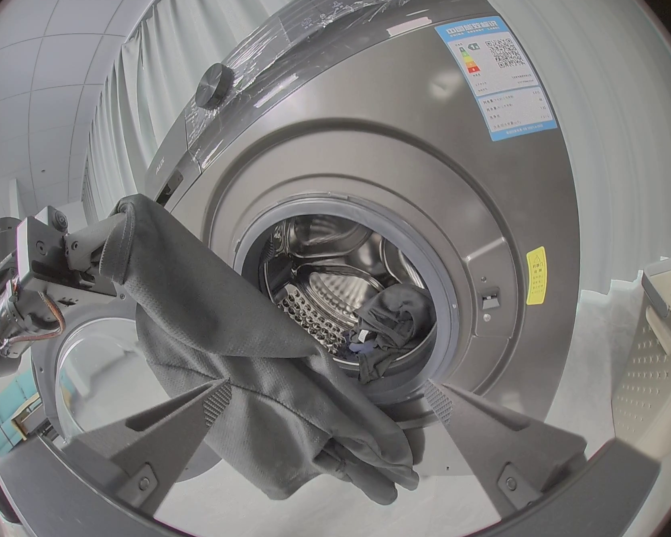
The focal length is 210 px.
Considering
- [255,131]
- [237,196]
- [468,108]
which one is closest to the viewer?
[468,108]

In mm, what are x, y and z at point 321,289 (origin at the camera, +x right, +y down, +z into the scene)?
(-41, 62, 619)

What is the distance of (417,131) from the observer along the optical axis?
0.150 m

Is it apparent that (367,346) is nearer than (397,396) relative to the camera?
No

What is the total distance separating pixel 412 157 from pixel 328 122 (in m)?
0.084

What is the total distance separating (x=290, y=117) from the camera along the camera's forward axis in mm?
178

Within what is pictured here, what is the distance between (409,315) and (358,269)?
210mm

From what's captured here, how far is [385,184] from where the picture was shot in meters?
0.184

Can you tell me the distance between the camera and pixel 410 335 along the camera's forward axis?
13.19 inches

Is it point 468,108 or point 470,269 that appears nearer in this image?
point 468,108

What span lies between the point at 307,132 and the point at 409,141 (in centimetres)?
9.7

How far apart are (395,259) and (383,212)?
31.3cm

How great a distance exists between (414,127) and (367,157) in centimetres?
4.9

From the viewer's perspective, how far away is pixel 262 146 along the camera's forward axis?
8.06 inches

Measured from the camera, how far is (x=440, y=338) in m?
0.213

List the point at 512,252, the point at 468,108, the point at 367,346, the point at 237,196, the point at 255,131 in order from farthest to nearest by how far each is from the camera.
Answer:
the point at 367,346 → the point at 237,196 → the point at 255,131 → the point at 512,252 → the point at 468,108

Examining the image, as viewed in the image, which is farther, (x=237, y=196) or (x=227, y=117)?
(x=237, y=196)

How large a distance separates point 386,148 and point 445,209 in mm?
74

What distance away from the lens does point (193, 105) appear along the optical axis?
212mm

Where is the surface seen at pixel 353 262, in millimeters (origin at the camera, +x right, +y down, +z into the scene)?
(47, -17, 544)

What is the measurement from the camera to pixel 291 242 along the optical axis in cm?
61.1

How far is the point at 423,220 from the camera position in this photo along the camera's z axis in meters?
0.183

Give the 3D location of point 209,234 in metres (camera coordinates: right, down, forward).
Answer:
(-0.199, -0.056, 0.296)
